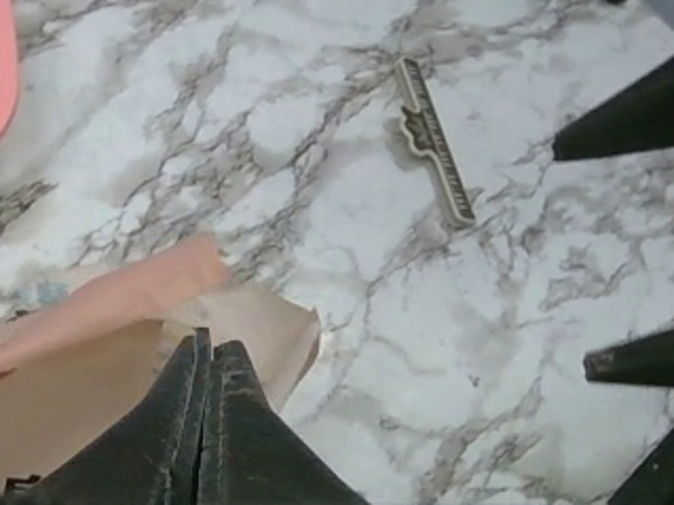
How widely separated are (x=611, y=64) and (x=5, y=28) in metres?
0.51

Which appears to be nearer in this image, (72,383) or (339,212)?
(72,383)

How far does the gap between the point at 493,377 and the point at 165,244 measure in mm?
232

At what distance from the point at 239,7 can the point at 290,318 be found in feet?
1.29

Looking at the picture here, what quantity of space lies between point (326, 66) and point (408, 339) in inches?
8.99

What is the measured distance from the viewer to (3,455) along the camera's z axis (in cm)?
24.0

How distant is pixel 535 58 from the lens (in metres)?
0.72

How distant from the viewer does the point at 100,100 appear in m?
0.57

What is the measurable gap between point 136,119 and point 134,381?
14.57 inches

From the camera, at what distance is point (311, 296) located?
0.55 meters

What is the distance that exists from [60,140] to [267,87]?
0.527 feet

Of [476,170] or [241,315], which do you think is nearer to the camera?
[241,315]

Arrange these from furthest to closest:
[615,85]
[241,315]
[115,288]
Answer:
[615,85], [241,315], [115,288]

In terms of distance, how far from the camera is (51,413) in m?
0.23

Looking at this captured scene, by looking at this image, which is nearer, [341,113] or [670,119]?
[670,119]

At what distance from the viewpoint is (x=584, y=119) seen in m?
0.24

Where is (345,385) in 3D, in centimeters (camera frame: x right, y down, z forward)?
(0.4, 8.3, 52.2)

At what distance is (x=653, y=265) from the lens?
0.64 metres

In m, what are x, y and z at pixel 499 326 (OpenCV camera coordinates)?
(0.109, 0.050, 0.577)

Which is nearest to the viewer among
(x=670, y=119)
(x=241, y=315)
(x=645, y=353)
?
(x=645, y=353)

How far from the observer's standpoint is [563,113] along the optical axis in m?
0.69

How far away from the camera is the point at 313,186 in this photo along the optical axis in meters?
0.59

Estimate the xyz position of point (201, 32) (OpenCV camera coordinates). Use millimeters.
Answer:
(-104, -168, 625)
